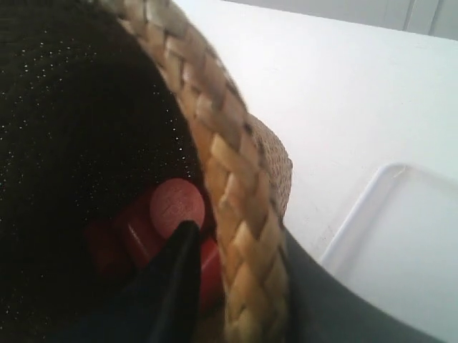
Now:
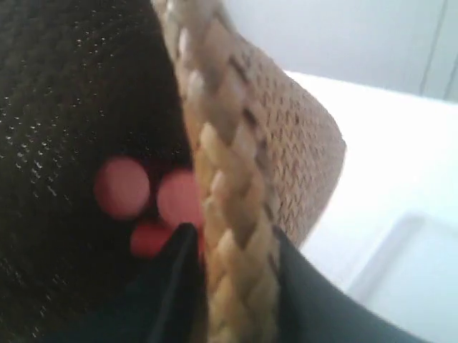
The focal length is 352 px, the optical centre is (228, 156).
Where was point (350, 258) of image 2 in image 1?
[314, 239]
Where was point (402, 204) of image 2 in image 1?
[368, 182]
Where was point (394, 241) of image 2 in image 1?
[360, 219]
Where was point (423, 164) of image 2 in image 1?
[390, 140]
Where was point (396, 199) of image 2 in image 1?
[362, 177]
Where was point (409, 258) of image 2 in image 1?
[375, 236]
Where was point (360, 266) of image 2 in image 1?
[325, 246]
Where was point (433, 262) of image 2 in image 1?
[399, 240]
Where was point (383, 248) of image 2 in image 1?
[349, 227]
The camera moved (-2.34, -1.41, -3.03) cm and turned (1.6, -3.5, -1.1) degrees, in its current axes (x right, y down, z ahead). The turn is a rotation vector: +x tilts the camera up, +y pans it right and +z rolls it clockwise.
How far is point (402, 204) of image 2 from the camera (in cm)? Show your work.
In image 1: (368, 182)
Lens distortion: small
Corrected for the turn = (368, 182) rotated by (-1.6, 3.5, 1.1) degrees = (393, 196)
Parallax in x = 393 − 402 = -9 px, too small to triangulate
Depth by eye ≈ 41.8 cm
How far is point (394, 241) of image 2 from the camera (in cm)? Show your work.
In image 1: (360, 219)
Lens distortion: small
Corrected for the turn = (360, 219) rotated by (-1.6, 3.5, 1.1) degrees = (385, 234)
Parallax in x = 385 − 394 = -9 px, too small to triangulate
Depth by eye ≈ 39.0 cm
